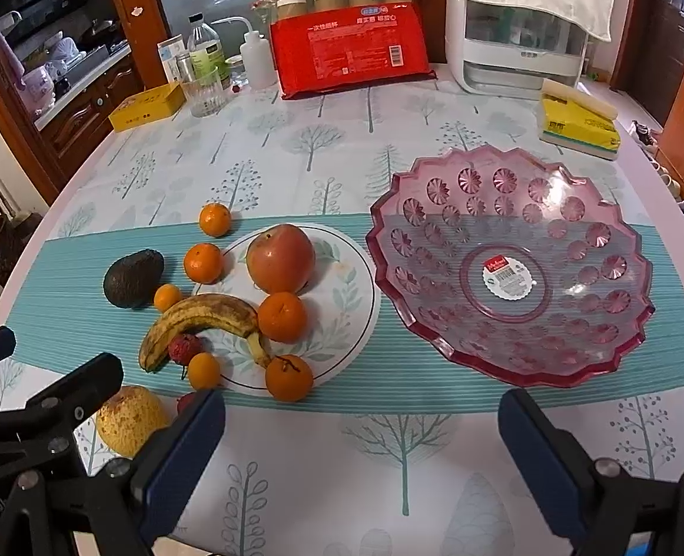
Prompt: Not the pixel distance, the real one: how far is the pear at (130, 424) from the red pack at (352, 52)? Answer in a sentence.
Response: The pear at (130, 424) and the red pack at (352, 52) are 65.1cm apart.

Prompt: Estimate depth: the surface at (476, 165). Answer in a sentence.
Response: The surface at (476, 165) is at a depth of 37.1cm.

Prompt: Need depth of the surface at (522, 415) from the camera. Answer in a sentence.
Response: The depth of the surface at (522, 415) is 9.1cm.

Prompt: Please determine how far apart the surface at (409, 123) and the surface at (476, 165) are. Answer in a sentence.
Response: The distance of the surface at (409, 123) from the surface at (476, 165) is about 20.8cm.

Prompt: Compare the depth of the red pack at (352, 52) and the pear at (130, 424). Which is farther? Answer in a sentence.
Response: Ranking the red pack at (352, 52) and the pear at (130, 424) by depth, the farther comes out as the red pack.

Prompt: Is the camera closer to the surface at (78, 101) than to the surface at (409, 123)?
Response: no

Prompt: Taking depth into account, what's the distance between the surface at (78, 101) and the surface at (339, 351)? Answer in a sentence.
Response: As the crow flies, the surface at (78, 101) to the surface at (339, 351) is 177.3cm.

